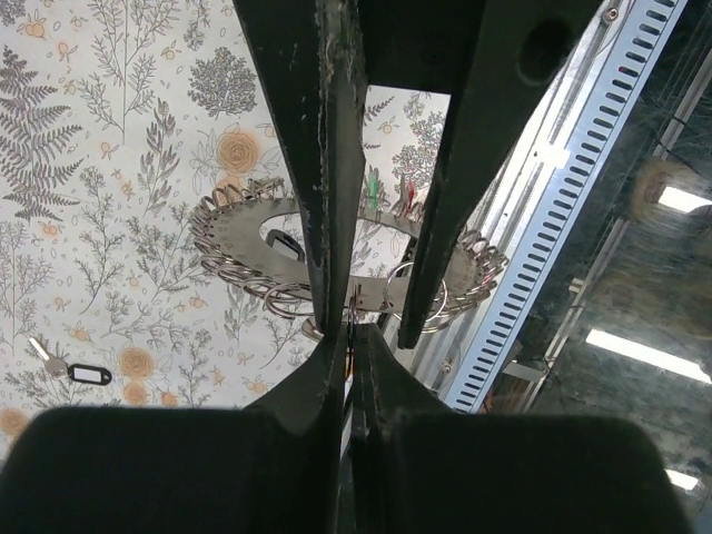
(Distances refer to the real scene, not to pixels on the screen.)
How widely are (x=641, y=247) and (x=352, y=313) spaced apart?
381 mm

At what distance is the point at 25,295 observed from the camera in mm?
454

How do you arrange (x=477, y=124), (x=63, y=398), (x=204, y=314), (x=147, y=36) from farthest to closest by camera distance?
(x=63, y=398) > (x=204, y=314) > (x=147, y=36) > (x=477, y=124)

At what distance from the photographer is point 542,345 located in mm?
447

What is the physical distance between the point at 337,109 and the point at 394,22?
0.125ft

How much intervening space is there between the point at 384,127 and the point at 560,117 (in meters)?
0.156

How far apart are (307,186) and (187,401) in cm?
46.0

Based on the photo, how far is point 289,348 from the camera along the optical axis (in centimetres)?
46.0

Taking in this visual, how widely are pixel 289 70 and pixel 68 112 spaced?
1.381 feet

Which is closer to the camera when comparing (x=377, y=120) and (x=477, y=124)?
(x=477, y=124)

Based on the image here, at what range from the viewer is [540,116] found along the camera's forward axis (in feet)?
1.249

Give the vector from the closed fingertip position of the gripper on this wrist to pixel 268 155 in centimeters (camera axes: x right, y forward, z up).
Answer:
(-8.0, 25.2, 12.8)

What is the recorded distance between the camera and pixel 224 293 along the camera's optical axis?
445 millimetres

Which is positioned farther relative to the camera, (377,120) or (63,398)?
(63,398)

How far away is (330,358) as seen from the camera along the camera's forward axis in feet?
0.336

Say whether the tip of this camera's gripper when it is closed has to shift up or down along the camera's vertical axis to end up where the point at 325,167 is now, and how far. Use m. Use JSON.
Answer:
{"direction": "up", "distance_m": 0.041}

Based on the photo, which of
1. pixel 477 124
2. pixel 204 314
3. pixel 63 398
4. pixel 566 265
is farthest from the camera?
pixel 63 398

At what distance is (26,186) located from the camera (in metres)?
0.419

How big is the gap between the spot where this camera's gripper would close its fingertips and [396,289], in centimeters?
2.5

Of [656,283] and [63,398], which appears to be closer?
[656,283]

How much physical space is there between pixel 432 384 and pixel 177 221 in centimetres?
31.1

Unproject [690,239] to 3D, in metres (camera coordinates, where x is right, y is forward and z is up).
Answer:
(0.316, 0.407, 0.031)

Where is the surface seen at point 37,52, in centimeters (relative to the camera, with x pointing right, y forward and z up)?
(-28.7, 38.2, 19.6)

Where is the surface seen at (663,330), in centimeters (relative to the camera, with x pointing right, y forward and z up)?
(31.1, 43.6, -5.9)

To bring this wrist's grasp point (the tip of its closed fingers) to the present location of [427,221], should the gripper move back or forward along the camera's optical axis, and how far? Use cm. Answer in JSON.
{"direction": "back", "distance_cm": 5.3}

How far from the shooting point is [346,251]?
0.396 feet

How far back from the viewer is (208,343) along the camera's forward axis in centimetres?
46.3
